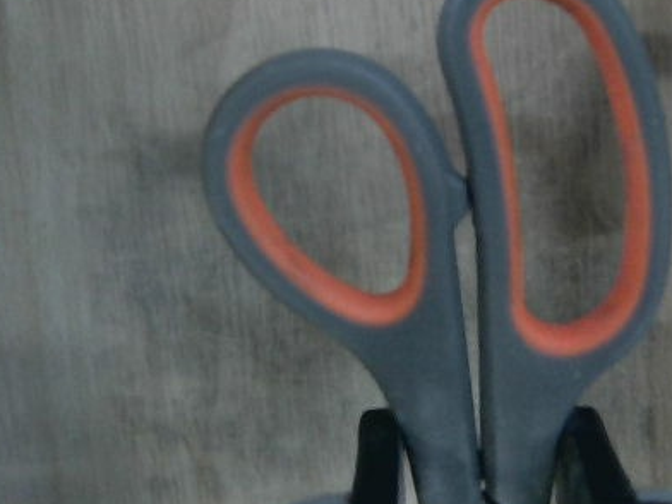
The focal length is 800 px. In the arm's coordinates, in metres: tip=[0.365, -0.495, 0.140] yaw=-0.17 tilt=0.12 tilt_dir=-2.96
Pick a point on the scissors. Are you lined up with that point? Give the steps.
Scissors: at (482, 484)
Where the gripper would land: (479, 455)
Error right in the picture ≈ 0.002 m
Error up in the picture ≈ 0.002 m
Picture right, in the arm's axes = (cos(yaw), sin(yaw)) = (cos(-0.17), sin(-0.17)) = (0.986, -0.169)
Picture up, in the arm's axes = (-sin(yaw), cos(yaw)) = (0.169, 0.986)
Move = error right * picture right + error up * picture up = 0.002 * (0.986, -0.169) + 0.002 * (0.169, 0.986) = (0.002, 0.002) m
Target = tip + move = (0.365, -0.495) + (0.002, 0.002) = (0.367, -0.493) m
Distance to move = sqrt(0.002^2 + 0.002^2) = 0.003 m
Lined up (within 0.02 m)? 0.003 < 0.02, so yes
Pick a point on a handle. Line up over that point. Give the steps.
Handle: at (407, 336)
Where the gripper would land: (479, 455)
Error right in the picture ≈ -0.011 m
Error up in the picture ≈ 0.033 m
Picture right, in the arm's axes = (cos(yaw), sin(yaw)) = (cos(-0.17), sin(-0.17)) = (0.986, -0.169)
Picture up, in the arm's axes = (-sin(yaw), cos(yaw)) = (0.169, 0.986)
Move = error right * picture right + error up * picture up = -0.011 * (0.986, -0.169) + 0.033 * (0.169, 0.986) = (-0.005, 0.034) m
Target = tip + move = (0.365, -0.495) + (-0.005, 0.034) = (0.360, -0.461) m
Distance to move = sqrt((-0.005)^2 + 0.034^2) = 0.034 m
Lined up before moving (within 0.02 m)? 0.034 >= 0.02, so no
